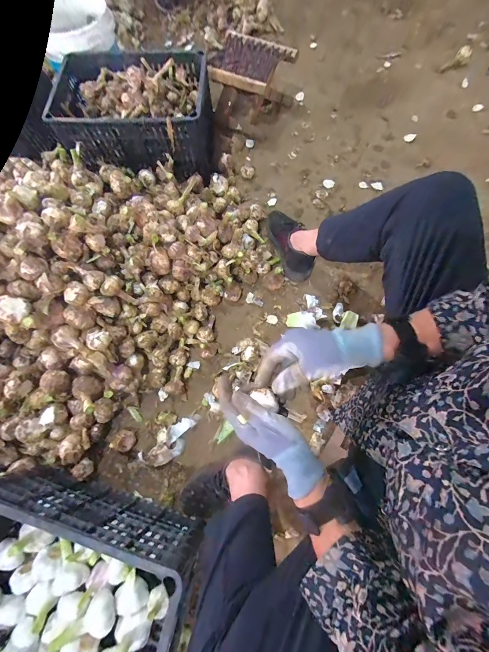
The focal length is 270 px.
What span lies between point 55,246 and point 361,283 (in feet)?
2.661

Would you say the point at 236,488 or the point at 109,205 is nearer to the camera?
the point at 236,488

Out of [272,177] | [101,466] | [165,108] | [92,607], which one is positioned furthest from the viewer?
[272,177]

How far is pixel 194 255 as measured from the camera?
2.360 feet

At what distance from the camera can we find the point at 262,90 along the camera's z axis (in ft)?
2.881

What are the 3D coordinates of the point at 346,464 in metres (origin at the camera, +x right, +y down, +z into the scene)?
(0.139, 0.188, 0.363)

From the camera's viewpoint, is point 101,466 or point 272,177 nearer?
point 101,466

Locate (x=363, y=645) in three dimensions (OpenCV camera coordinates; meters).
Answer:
(0.111, 0.297, 0.249)

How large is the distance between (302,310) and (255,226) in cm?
30.2

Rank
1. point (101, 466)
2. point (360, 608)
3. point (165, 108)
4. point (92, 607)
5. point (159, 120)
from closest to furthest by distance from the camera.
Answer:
point (360, 608) → point (92, 607) → point (101, 466) → point (159, 120) → point (165, 108)

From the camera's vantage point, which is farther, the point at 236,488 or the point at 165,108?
the point at 165,108

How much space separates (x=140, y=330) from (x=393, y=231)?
622 millimetres

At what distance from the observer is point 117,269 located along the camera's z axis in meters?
0.744

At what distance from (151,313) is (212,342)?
6.96 inches

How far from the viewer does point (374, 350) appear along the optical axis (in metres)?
0.327

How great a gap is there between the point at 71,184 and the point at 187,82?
50.6 cm

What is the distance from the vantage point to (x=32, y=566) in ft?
1.803

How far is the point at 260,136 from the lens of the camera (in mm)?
1042

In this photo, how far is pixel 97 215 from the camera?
0.732 meters

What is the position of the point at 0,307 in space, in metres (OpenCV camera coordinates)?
(-0.499, -0.038, 0.547)

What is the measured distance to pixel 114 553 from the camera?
1.351 feet

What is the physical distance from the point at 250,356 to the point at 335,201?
25.13 inches

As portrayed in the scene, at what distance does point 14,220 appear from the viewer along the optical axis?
0.597 m
